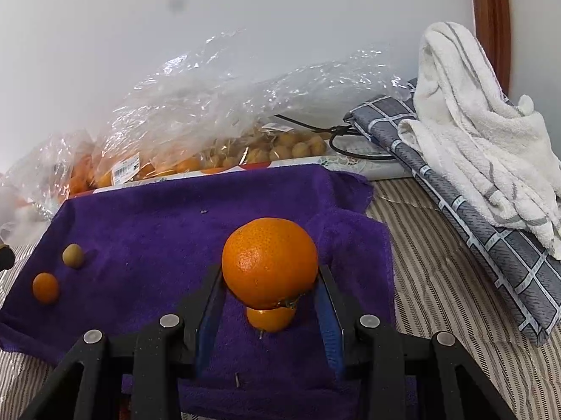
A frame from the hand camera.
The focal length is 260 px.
### Would a gripper nudging the longan seen at column 73, row 256 straight to the image's vertical midline push it left or right?
A) right
B) left
A

### Suppose scene points in front of the lens get negative z values. Which object's z is the minimum of the two, the longan seen at column 73, row 256 or the large orange seen at column 270, row 260?
A) the longan
B) the large orange
A

### From the viewpoint of someone looking back toward the camera, is the longan seen at column 73, row 256 on their left or right?
A) left
B) right
B

